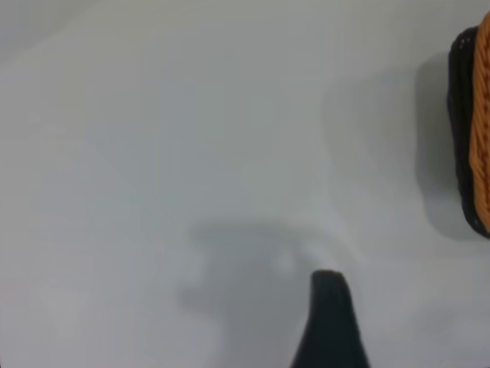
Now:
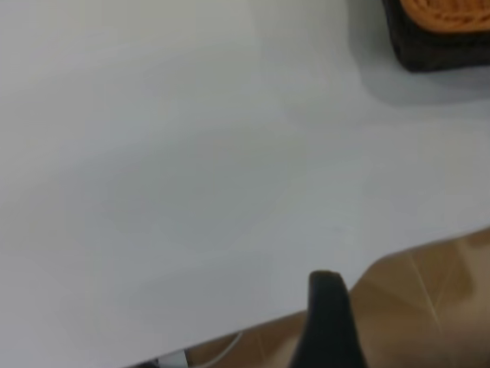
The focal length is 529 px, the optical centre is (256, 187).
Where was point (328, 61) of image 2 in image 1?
[394, 189]
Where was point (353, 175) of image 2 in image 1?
[410, 307]
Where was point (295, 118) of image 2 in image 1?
[359, 246]
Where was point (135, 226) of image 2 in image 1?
[214, 343]
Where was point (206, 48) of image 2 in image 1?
[278, 171]
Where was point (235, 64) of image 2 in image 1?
[305, 188]
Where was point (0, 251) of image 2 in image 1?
[100, 359]
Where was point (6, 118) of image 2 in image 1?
[98, 234]
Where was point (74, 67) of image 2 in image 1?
[157, 185]
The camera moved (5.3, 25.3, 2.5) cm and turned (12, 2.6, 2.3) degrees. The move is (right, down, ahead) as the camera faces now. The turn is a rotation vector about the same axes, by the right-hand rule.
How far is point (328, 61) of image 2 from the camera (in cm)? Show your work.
Match in image 1: (394, 189)
Lens distortion: small
Without the rotation = (394, 189) rotated by (-12, -2.6, -2.3) degrees = (374, 296)
Shift in y = 296 - 61 = 235 px
Pixels from centre = 296 - 187 = 109 px
Depth = (focal length · move down - pixels from centre · move ahead) / shift = (529 · 25.3 - 109 · 2.5) / 235 = (13383.7 - 272.5) / 235 = 13111.2 / 235 = 55.8 cm
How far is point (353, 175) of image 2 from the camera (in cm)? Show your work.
Match in image 1: (410, 307)
Lens distortion: small
Without the rotation = (410, 307) rotated by (-12, -2.6, -2.3) degrees = (402, 422)
Shift in y = 422 - 175 = 247 px
Pixels from centre = 422 - 187 = 235 px
Depth = (focal length · move down - pixels from centre · move ahead) / shift = (529 · 25.3 - 235 · 2.5) / 247 = (13383.7 - 587.5) / 247 = 12796.2 / 247 = 51.8 cm
